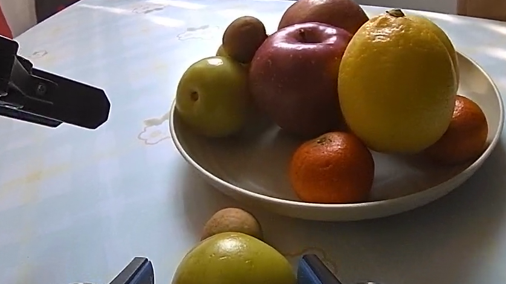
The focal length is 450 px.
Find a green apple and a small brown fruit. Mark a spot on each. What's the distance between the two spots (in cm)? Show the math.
Green apple: pixel (213, 101), depth ≈ 24.9 cm
Small brown fruit: pixel (243, 35), depth ≈ 25.3 cm
Difference in the image plane ≈ 4.2 cm
Depth difference = 25.3 - 24.9 = 0.4 cm
Distance = √(difference in the image plane² + depth difference²) = √(4.2² + 0.4²) = 4.2 cm
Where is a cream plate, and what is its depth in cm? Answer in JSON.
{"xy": [246, 166], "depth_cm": 25.3}
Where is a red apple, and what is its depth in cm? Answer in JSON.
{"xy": [293, 74], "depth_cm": 22.2}
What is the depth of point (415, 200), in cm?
18.0
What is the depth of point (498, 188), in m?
0.20
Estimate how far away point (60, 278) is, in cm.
21.3
